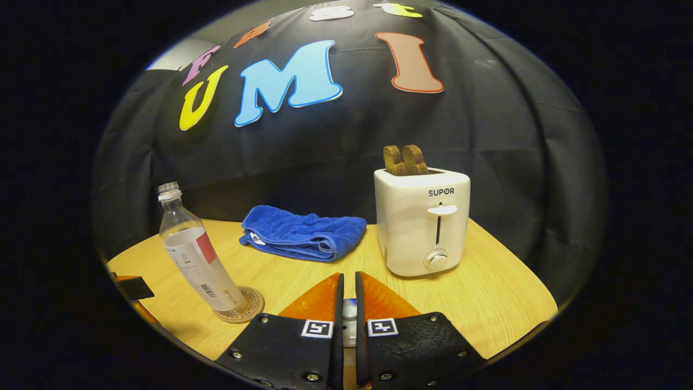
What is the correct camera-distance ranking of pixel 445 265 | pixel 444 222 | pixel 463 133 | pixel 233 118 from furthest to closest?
pixel 233 118 > pixel 463 133 > pixel 445 265 > pixel 444 222

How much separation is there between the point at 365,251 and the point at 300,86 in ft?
1.66

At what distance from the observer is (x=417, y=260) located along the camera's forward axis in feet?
0.69

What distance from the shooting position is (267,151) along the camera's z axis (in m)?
0.44

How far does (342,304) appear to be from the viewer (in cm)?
8.6

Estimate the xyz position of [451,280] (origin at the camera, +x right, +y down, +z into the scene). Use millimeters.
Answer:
(158, 139, 198)

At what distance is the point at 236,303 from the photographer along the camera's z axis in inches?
5.97

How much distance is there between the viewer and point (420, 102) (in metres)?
0.37

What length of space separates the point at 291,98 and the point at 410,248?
1.600 ft

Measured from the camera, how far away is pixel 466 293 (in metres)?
0.16

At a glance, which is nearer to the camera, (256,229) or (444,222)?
(444,222)

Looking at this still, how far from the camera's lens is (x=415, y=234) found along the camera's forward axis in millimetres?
201

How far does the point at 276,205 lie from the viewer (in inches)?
19.46

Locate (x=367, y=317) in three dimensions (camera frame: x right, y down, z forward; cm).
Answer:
(1.1, 7.1, 7.1)

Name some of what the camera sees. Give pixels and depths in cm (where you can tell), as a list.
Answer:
- white toaster (422, 222): 19.4 cm
- teapot lid (349, 311): 7.9 cm
- round coaster (241, 310): 15.5 cm
- wooden table (487, 292)
- clear water bottle (195, 254)
- folded blue towel (303, 235): 35.8 cm

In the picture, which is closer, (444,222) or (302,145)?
(444,222)

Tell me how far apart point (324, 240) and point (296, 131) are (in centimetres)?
32.5

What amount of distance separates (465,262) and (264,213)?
526 millimetres
